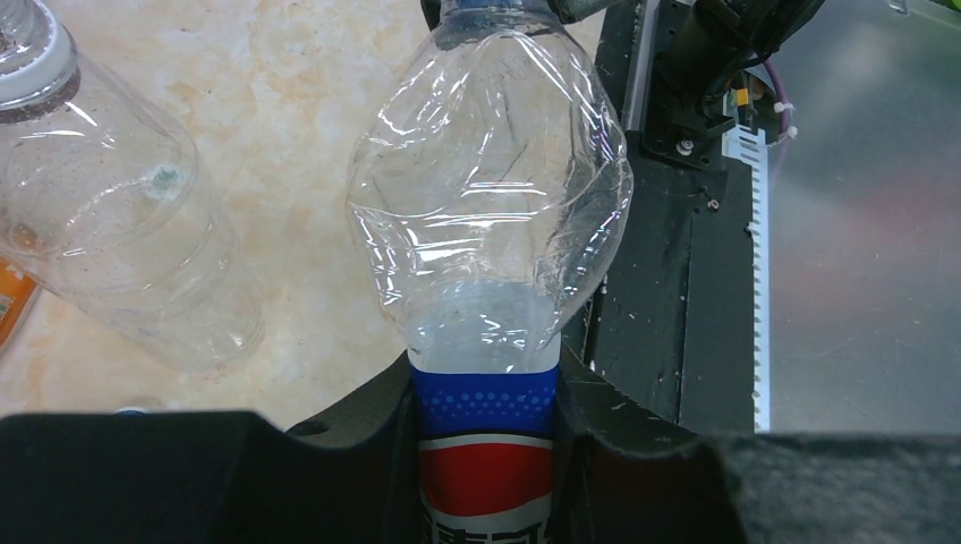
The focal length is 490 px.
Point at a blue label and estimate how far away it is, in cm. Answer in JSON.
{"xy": [468, 402], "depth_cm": 8.9}
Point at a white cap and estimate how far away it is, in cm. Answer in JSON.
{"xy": [37, 74], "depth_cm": 11.1}
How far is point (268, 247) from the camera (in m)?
0.303
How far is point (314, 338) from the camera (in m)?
0.287
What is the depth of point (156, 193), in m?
0.144
